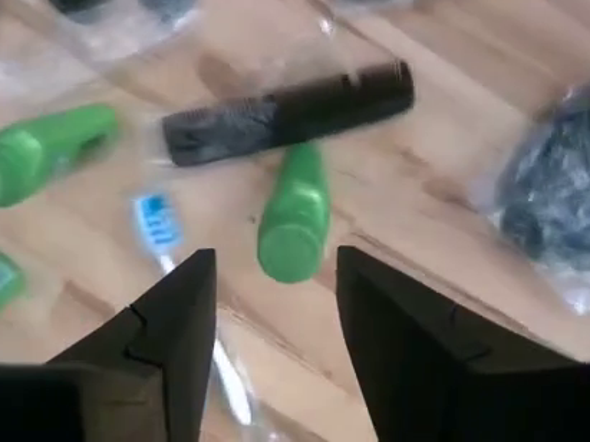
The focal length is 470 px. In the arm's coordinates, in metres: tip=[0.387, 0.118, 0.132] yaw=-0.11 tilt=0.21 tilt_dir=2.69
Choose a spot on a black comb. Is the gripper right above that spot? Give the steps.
Black comb: pixel (323, 106)
Spot straight below the gripper: (302, 180)
Offset right in the image ≈ 0.006 m
Offset up in the image ≈ 0.020 m
Image right, in the arm's axes = (cos(yaw), sin(yaw)) = (cos(-0.11), sin(-0.11)) = (0.994, -0.110)
Image up, in the arm's axes = (-sin(yaw), cos(yaw)) = (0.110, 0.994)
Move = offset right · image right + offset up · image up = 0.006 · (0.994, -0.110) + 0.020 · (0.110, 0.994) = (0.008, 0.019) m
New position = tip + move = (0.387, 0.118) + (0.008, 0.019) = (0.395, 0.137) m
Distance to move = √(0.008² + 0.019²) = 0.021 m
Lined up (within 0.02 m)? 0.021 ≥ 0.02, so no
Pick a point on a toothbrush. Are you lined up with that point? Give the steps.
Toothbrush: pixel (154, 218)
Spot straight below the gripper: (302, 180)
Offset right in the image ≈ -0.082 m
Offset up in the image ≈ -0.043 m
Image right, in the arm's axes = (cos(yaw), sin(yaw)) = (cos(-0.11), sin(-0.11)) = (0.994, -0.110)
Image up, in the arm's axes = (-sin(yaw), cos(yaw)) = (0.110, 0.994)
Move = offset right · image right + offset up · image up = -0.082 · (0.994, -0.110) + (-0.043) · (0.110, 0.994) = (-0.086, -0.034) m
New position = tip + move = (0.387, 0.118) + (-0.086, -0.034) = (0.301, 0.084) m
Distance to move = √((-0.086)² + (-0.034)²) = 0.092 m
Lined up (within 0.02 m)? 0.092 ≥ 0.02, so no
